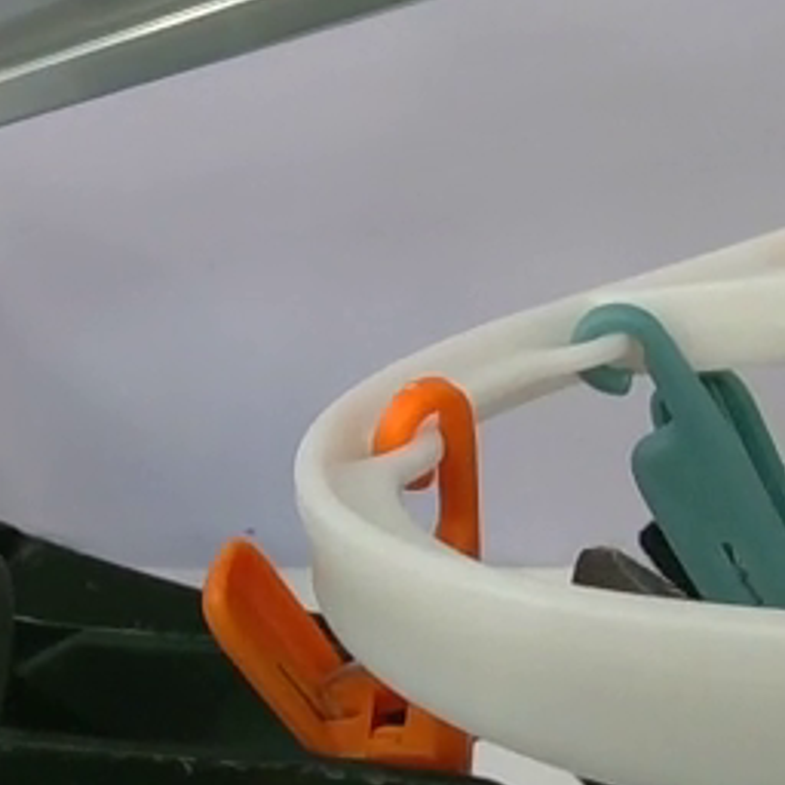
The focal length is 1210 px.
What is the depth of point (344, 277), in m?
0.67
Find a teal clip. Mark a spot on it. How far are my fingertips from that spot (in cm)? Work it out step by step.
Where the fingertips would meet: pixel (288, 581), depth ≈ 14.9 cm
Teal clip: pixel (709, 476), depth ≈ 18.0 cm
Forward = object depth - fingertip depth = 18.0 - 14.9 = 3.1 cm
Right of the fingertips ≈ 6.2 cm
Down from the fingertips ≈ -1.1 cm
Distance = sqrt(forward^2 + right^2 + down^2) = sqrt(3.1^2 + 6.2^2 + (-1.1)^2) = 7.0 cm
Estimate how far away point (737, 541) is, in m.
0.18
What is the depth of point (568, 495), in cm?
71.9
